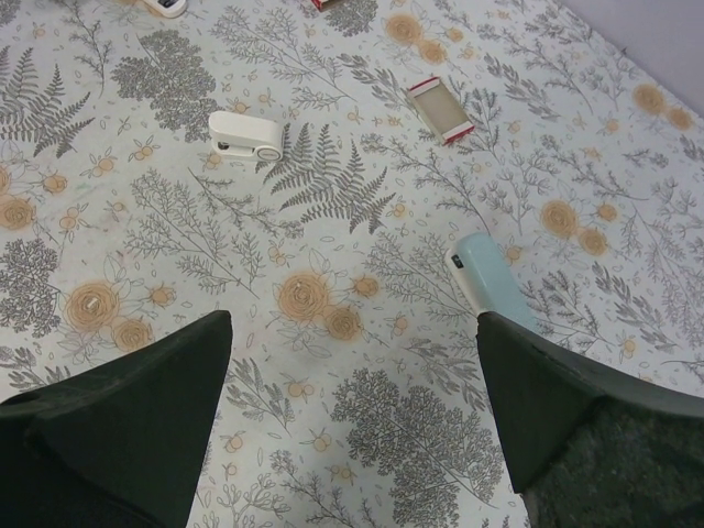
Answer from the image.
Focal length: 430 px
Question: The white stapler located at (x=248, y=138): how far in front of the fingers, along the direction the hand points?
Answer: 24.2 cm forward.

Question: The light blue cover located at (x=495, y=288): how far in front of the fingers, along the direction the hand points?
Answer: 13.3 cm forward.

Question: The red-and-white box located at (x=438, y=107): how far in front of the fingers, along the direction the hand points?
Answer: 33.0 cm forward.

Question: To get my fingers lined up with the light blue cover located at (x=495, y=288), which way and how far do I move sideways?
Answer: Roughly 11.4 cm right for the light blue cover located at (x=495, y=288).

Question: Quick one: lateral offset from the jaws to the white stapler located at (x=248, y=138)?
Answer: 9.3 cm left.

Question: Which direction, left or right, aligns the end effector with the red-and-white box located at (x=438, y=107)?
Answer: Right, I think.

